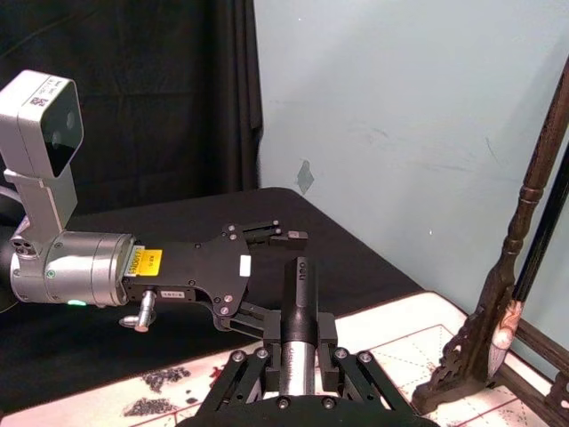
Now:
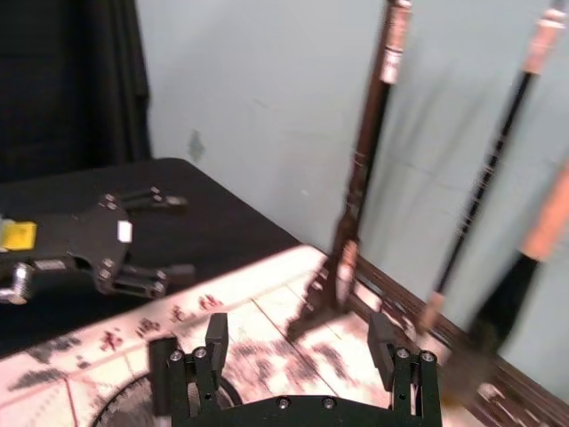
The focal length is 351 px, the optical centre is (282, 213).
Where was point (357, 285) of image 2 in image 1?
[514, 354]
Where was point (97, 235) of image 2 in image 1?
[218, 267]
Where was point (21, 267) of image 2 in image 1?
[148, 294]
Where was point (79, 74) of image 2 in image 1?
[203, 110]
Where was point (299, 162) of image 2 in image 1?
[425, 197]
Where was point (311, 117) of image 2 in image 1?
[444, 147]
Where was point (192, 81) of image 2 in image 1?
[306, 112]
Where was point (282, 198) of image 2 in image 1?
[400, 236]
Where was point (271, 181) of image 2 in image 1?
[389, 217]
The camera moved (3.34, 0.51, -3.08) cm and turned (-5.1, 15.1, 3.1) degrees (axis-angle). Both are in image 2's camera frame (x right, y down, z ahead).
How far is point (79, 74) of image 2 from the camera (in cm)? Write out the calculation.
In image 1: (203, 110)
Lens distortion: small
With the camera's turn undone = (203, 110) rotated by (5.1, -15.1, -3.1) degrees = (85, 70)
Parallax in x = 85 − 79 = 6 px, too small to triangulate
Estimated depth ≈ 73.9 cm
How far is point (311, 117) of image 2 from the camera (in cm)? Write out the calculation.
In image 1: (444, 147)
Lens distortion: small
With the camera's turn undone = (444, 147) rotated by (5.1, -15.1, -3.1) degrees = (340, 115)
Parallax in x = 340 − 311 = 29 px
Pixels from centre = 340 − 282 = 58 px
Depth = (focal length × move right − pixels from centre × move ahead) ÷ parallax = (351 × 3.34 − 58 × (-3.08)) ÷ 29 = (1172.34 − (-178.64)) ÷ 29 = 1350.98 ÷ 29 = 46.6 cm
